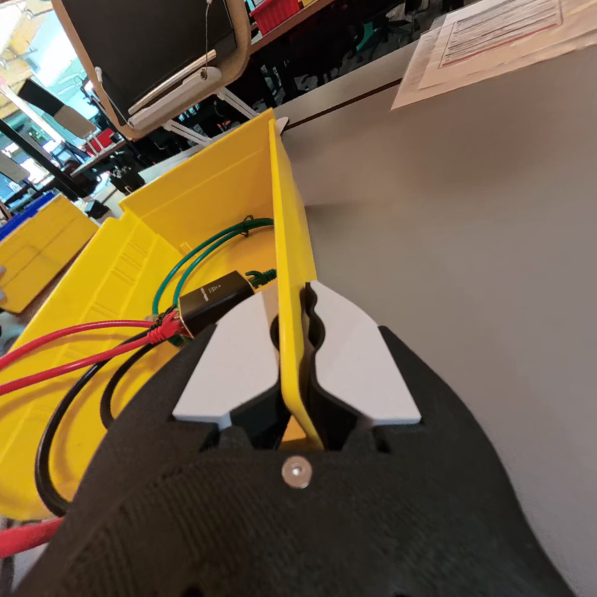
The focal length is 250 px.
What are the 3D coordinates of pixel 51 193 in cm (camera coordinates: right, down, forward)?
(-84.4, -35.5, 85.7)

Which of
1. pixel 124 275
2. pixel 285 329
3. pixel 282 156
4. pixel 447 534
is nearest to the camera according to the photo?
pixel 447 534

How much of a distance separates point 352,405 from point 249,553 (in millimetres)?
37

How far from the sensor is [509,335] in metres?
0.142

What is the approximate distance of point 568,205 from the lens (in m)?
0.169

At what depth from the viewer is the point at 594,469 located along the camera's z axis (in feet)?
0.335

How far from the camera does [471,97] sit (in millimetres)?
289

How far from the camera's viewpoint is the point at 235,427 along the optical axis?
0.202 ft

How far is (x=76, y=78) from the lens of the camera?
4.728m

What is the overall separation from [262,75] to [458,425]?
2.357 meters

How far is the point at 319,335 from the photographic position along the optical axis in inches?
3.85

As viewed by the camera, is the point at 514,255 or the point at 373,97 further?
the point at 373,97

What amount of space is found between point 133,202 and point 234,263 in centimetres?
14.1

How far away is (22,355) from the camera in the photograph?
177mm

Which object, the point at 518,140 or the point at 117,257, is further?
the point at 117,257

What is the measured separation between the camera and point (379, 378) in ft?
0.248

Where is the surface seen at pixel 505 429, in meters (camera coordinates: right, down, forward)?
(0.099, 0.063, 0.120)

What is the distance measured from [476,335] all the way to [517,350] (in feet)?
0.064

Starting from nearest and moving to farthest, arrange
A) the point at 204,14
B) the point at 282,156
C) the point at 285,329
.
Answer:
the point at 285,329
the point at 282,156
the point at 204,14

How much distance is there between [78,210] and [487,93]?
847 mm

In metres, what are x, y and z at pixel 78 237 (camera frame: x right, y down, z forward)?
(-0.550, -0.151, 0.626)

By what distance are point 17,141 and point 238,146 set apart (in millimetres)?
1844

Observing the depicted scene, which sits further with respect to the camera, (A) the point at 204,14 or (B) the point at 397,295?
(A) the point at 204,14
